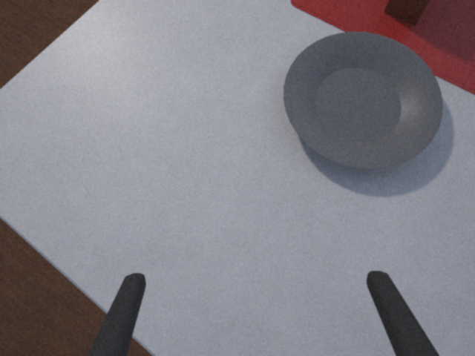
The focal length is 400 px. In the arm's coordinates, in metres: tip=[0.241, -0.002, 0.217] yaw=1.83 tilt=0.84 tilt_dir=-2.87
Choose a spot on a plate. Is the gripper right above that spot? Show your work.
Plate: pixel (363, 100)
Spot straight below the gripper: (249, 305)
Offset right in the image ~ 0.113 m
Offset up in the image ~ 0.186 m
Image right, in the arm's axes = (cos(yaw), sin(yaw)) = (cos(1.83), sin(1.83)) = (-0.256, 0.967)
Image up, in the arm's axes = (-sin(yaw), cos(yaw)) = (-0.967, -0.256)
Move = offset right * image right + offset up * image up = 0.113 * (-0.256, 0.967) + 0.186 * (-0.967, -0.256) = (-0.209, 0.062) m
New position = tip + move = (0.241, -0.002) + (-0.209, 0.062) = (0.032, 0.060) m
Length of the move = sqrt((-0.209)**2 + 0.062**2) = 0.218 m
Lined up (within 0.02 m)? 0.218 >= 0.02, so no
